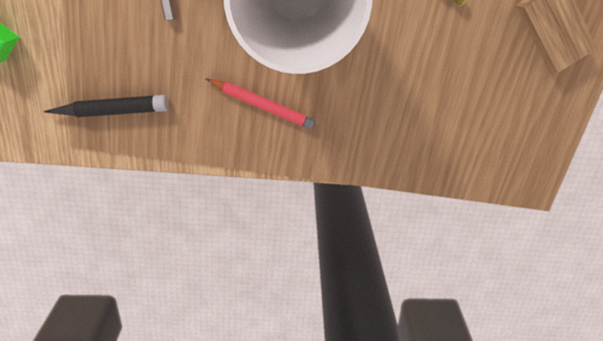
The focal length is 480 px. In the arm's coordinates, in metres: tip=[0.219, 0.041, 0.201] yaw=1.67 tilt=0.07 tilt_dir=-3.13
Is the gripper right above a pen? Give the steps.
Pen: at (264, 104)
Going straight down, the gripper lands at: (286, 38)
Gap right in the image ≈ -0.017 m
Gap up in the image ≈ -0.050 m
Image right, in the arm's axes = (cos(yaw), sin(yaw)) = (cos(1.67), sin(1.67)) = (-0.099, 0.995)
Image up, in the arm's axes = (-sin(yaw), cos(yaw)) = (-0.995, -0.099)
Move = gap right × image right + gap up × image up = -0.017 × (-0.099, 0.995) + (-0.050) × (-0.995, -0.099) = (0.051, -0.012) m
Target = tip + move = (0.219, 0.041) + (0.051, -0.012) = (0.270, 0.029) m
Length of the move = √(0.051² + (-0.012)²) = 0.052 m
Lined up (within 0.02 m)? 0.052 ≥ 0.02, so no
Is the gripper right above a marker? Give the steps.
Marker: at (113, 106)
Going straight down, the gripper lands at: (286, 38)
Gap right in the image ≈ -0.135 m
Gap up in the image ≈ -0.052 m
Image right, in the arm's axes = (cos(yaw), sin(yaw)) = (cos(1.67), sin(1.67)) = (-0.099, 0.995)
Image up, in the arm's axes = (-sin(yaw), cos(yaw)) = (-0.995, -0.099)
Move = gap right × image right + gap up × image up = -0.135 × (-0.099, 0.995) + (-0.052) × (-0.995, -0.099) = (0.065, -0.129) m
Target = tip + move = (0.219, 0.041) + (0.065, -0.129) = (0.284, -0.088) m
Length of the move = √(0.065² + (-0.129)²) = 0.144 m
Lined up (within 0.02 m)? 0.144 ≥ 0.02, so no
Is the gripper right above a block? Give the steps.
Block: at (557, 31)
Going straight down, the gripper lands at: (286, 38)
Gap right in the image ≈ 0.199 m
Gap up in the image ≈ 0.010 m
Image right, in the arm's axes = (cos(yaw), sin(yaw)) = (cos(1.67), sin(1.67)) = (-0.099, 0.995)
Image up, in the arm's axes = (-sin(yaw), cos(yaw)) = (-0.995, -0.099)
Move = gap right × image right + gap up × image up = 0.199 × (-0.099, 0.995) + 0.010 × (-0.995, -0.099) = (-0.030, 0.197) m
Target = tip + move = (0.219, 0.041) + (-0.030, 0.197) = (0.189, 0.238) m
Length of the move = √((-0.030)² + 0.197²) = 0.199 m
Lined up (within 0.02 m)? 0.199 ≥ 0.02, so no
